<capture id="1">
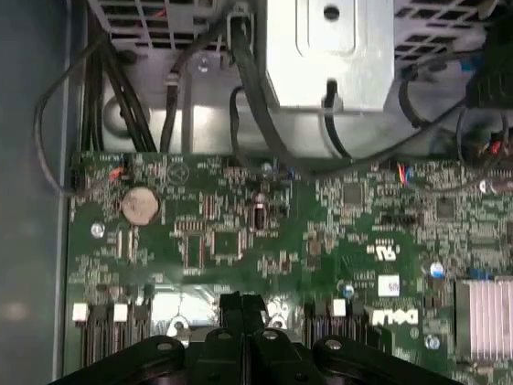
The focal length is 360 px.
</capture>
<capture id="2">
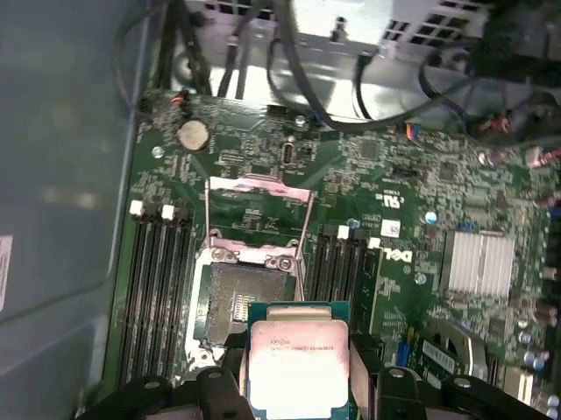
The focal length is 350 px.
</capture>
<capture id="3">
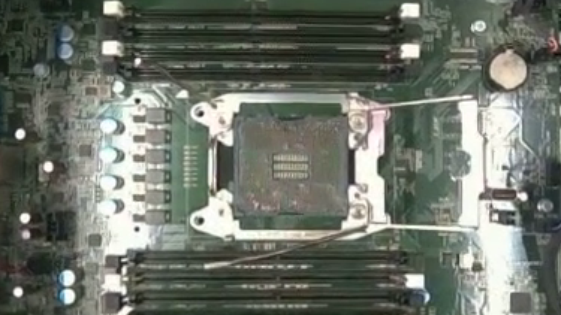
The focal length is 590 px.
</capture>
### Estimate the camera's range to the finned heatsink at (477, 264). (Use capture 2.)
Around 23.6 cm

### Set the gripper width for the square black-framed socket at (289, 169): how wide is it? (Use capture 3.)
Around 5.9 cm

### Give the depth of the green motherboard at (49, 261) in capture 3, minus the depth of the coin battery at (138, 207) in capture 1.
10.3 cm

